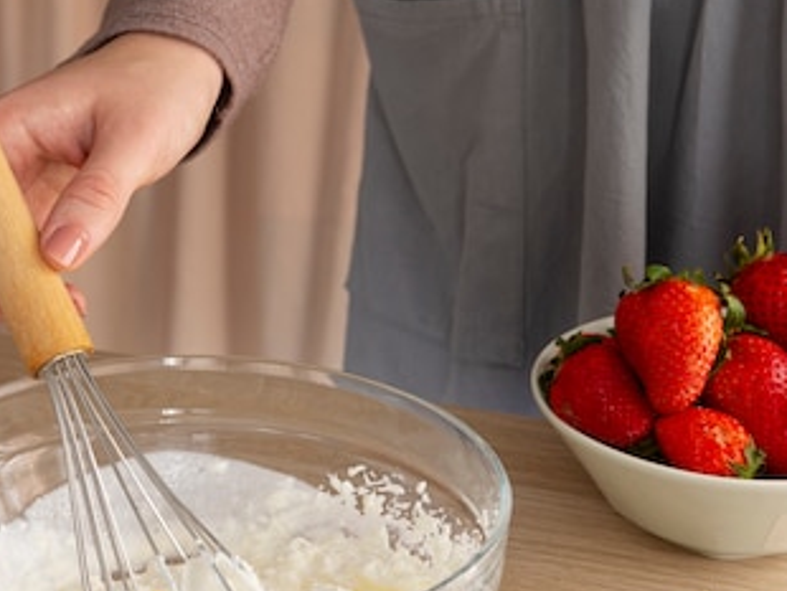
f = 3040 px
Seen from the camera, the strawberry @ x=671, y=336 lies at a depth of 1.127m.
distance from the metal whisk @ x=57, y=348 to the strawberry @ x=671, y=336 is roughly 0.236m
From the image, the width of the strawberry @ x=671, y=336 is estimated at 0.039m.
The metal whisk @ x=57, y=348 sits 1.049m from the camera.
